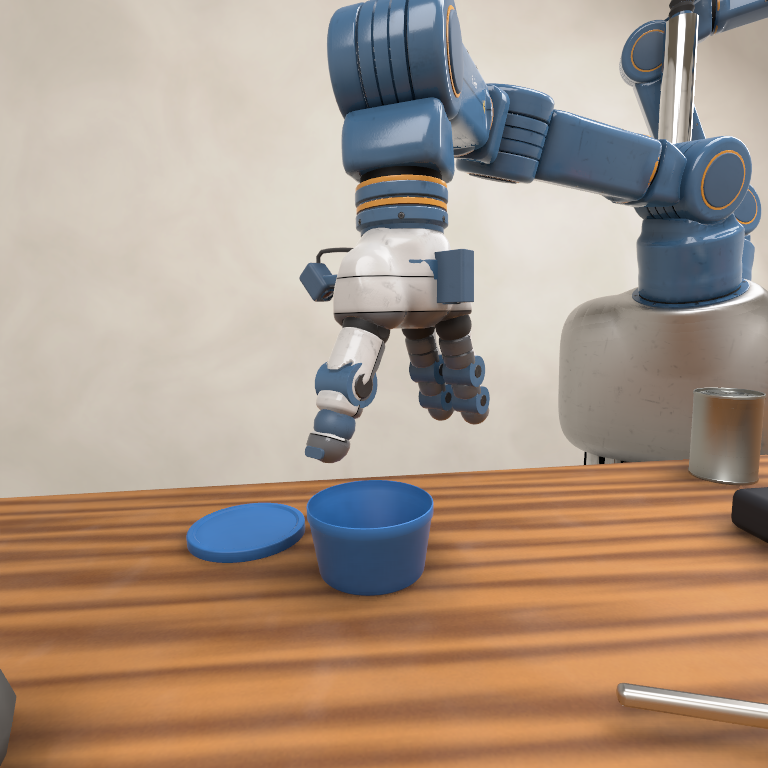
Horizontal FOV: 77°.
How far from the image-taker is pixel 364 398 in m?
0.275

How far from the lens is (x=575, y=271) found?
1769 millimetres

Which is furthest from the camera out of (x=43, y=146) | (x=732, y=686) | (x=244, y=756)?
(x=43, y=146)

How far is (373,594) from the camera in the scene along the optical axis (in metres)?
0.305

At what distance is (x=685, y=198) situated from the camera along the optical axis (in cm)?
65.3

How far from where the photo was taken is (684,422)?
0.738 meters

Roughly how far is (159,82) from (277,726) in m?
1.881

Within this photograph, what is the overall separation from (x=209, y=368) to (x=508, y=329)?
1090mm

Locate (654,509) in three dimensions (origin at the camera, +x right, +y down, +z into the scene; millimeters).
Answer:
(241, 112, 428)

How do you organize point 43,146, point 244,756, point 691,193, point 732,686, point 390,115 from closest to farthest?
point 244,756 < point 732,686 < point 390,115 < point 691,193 < point 43,146

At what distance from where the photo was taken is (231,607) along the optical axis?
299 mm

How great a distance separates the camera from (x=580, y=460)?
187.5 cm

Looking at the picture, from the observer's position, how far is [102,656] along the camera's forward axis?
0.847ft

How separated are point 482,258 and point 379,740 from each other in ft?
5.516

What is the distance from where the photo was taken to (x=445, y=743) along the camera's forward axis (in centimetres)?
20.0

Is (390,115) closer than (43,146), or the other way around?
(390,115)

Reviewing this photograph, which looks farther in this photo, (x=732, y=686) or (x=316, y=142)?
(x=316, y=142)

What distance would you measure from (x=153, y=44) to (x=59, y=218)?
0.637 metres

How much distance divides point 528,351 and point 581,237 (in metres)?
0.454

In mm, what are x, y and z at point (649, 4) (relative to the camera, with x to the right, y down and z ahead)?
(921, -1316, 1664)

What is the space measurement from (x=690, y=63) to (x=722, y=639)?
936 millimetres

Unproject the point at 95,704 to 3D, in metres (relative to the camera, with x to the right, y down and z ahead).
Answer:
(-0.136, 0.151, 0.226)

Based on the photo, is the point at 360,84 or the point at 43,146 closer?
the point at 360,84
